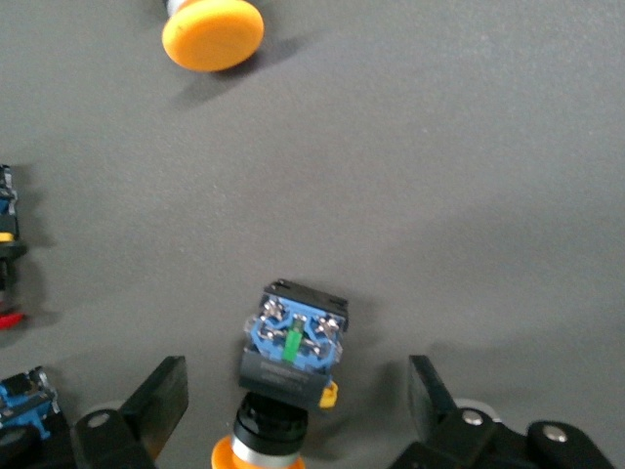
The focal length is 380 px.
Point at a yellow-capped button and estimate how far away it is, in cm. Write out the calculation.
Position in the image: (211, 34)
Edges: (162, 35), (263, 35)
Size in pixels = 263 - 162 = 101 px
Physical size ≈ 3.6 cm
Distance from the camera = focal length · physical size / size in pixels = 380 · 3.6 / 101 = 13.5 cm
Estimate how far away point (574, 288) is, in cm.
15.1
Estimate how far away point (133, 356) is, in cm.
17.6
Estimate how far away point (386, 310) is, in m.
0.16
